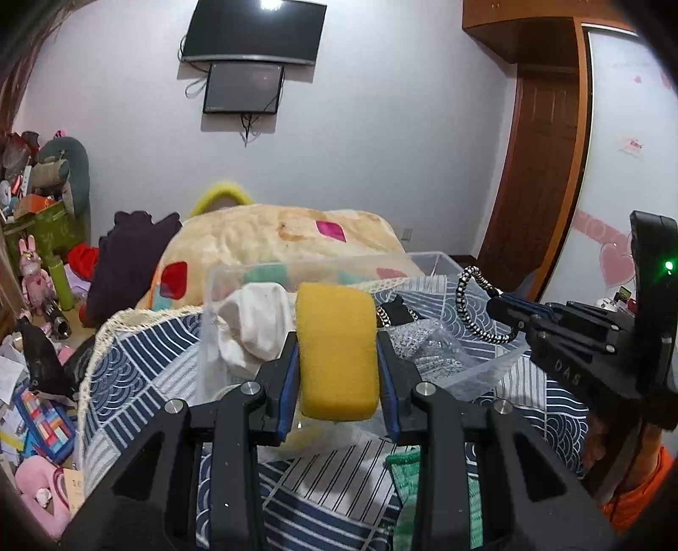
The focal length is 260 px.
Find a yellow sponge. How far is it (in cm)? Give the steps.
Position in the image: (336, 352)
Edge pixels: (299, 353), (376, 350)
Span in pixels = √((376 − 299)² + (353 − 350)²) = 77 px
Real span ≈ 3.3 cm
Distance = focal length × real span ÷ span in pixels = 260 × 3.3 ÷ 77 = 11.1 cm
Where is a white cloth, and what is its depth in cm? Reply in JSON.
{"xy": [254, 326], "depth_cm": 15.9}
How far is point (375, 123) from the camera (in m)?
1.405
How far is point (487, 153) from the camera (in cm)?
179.4
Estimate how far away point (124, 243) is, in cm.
49.3
